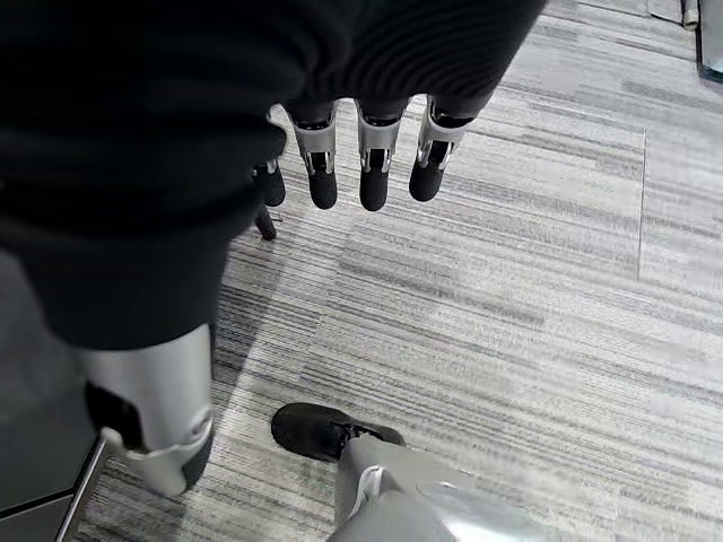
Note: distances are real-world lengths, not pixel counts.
Distance of pixel [564, 102] relative to pixel [251, 350]?
Answer: 29.5 inches
For this image, determine the depth of pixel [312, 420].
Answer: 19.7 inches
Depth reading at pixel [573, 40]?
Answer: 29.1 inches
